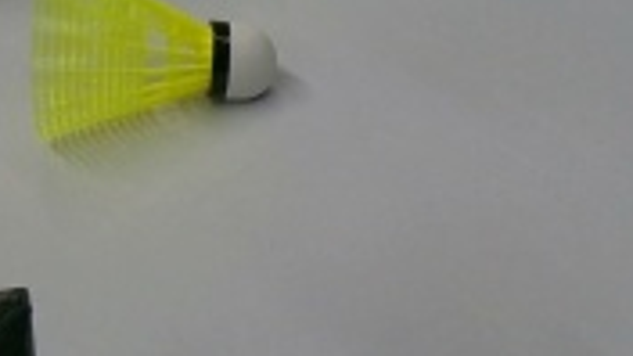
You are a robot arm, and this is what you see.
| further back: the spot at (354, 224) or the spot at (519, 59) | the spot at (519, 59) |
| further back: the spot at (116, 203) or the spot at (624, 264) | the spot at (116, 203) |
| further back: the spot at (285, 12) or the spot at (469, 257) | the spot at (285, 12) |
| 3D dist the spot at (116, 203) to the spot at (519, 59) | 153 mm |
